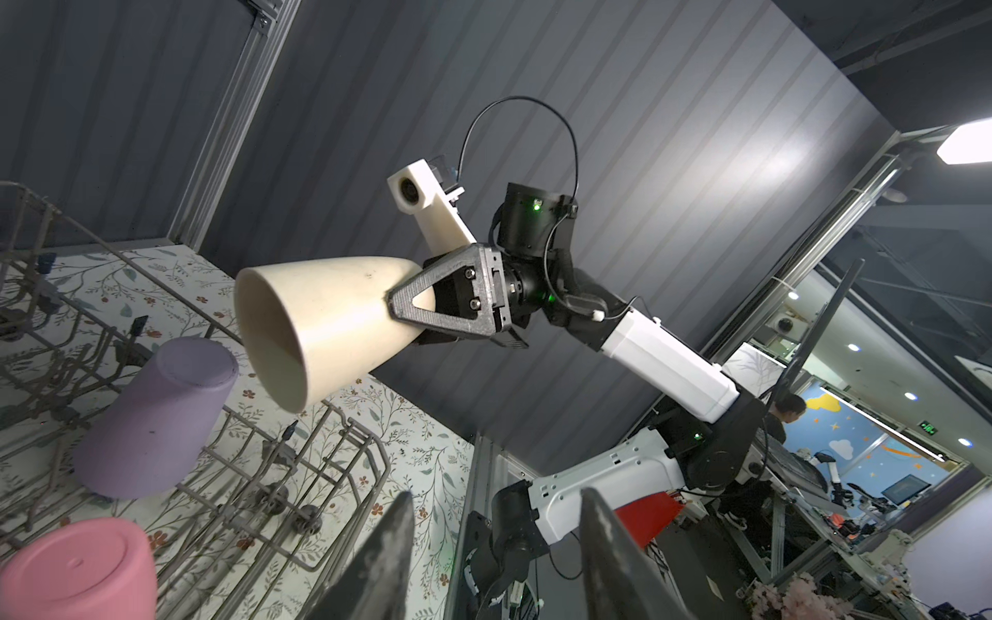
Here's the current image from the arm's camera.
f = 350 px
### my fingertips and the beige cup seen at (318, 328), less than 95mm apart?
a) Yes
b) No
b

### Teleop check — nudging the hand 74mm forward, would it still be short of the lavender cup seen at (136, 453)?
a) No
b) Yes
b

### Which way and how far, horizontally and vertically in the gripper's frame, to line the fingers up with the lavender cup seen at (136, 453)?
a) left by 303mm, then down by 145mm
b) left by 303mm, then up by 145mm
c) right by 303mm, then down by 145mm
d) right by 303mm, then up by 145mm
a

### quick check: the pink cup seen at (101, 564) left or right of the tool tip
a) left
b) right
a

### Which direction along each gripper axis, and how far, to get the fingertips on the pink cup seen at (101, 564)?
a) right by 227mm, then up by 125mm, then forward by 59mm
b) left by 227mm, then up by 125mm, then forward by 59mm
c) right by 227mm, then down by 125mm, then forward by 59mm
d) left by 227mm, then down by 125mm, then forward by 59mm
d

